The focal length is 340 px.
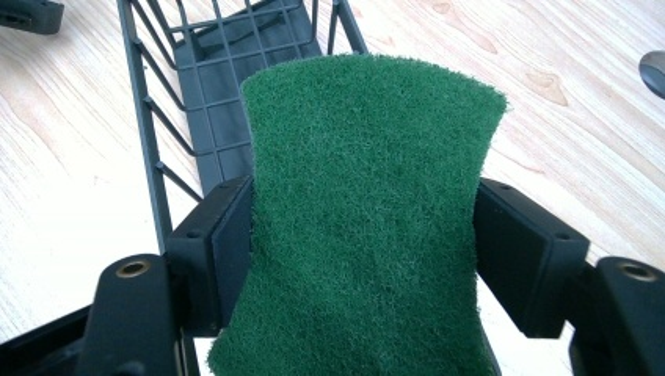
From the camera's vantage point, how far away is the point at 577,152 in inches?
9.75

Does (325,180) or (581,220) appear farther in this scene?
(581,220)

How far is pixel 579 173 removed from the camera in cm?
24.3

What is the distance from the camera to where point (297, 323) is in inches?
3.35

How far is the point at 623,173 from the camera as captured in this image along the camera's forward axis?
0.806 feet

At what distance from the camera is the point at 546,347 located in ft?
0.674

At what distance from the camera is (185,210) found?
213 mm

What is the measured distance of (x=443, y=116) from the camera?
8.7cm

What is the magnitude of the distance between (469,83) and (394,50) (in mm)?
190

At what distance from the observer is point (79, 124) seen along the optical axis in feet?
0.739

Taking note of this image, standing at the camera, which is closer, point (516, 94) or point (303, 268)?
point (303, 268)

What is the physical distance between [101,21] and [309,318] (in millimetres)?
281

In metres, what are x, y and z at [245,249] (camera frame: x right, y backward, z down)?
(-0.022, -0.086, 0.016)

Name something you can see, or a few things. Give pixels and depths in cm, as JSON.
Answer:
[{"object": "sponge", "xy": [364, 227], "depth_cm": 8.6}]

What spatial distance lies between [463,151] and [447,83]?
1.8 centimetres

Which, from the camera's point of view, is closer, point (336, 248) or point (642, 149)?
point (336, 248)

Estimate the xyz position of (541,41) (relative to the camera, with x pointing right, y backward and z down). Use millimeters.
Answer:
(171, -276, -120)
